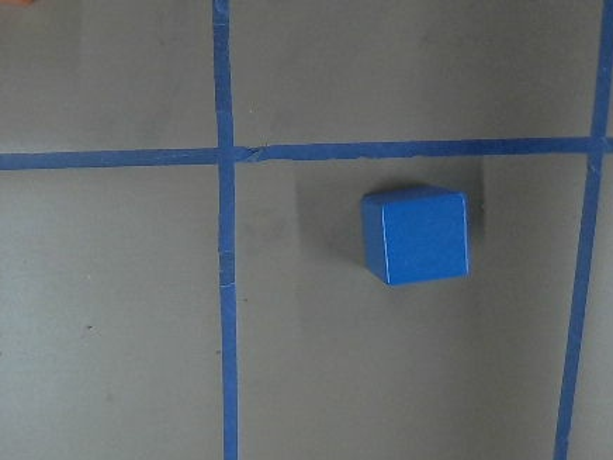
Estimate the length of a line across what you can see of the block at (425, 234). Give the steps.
Actual size ≈ 6.1 cm
Endpoints: (365, 240), (466, 230)
Size in the image = √((466 - 365)² + (240 - 230)²) = 101 px
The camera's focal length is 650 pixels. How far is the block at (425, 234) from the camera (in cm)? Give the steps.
Depth = focal length × actual size / size in the image = 650 × 6.1 / 101 = 39.3 cm
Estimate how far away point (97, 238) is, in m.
0.423
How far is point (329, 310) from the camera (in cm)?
44.0
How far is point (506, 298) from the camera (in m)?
0.442
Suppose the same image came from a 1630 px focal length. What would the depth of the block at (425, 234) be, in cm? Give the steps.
Depth = focal length × actual size / size in the image = 1630 × 6.1 / 101 = 98.4 cm
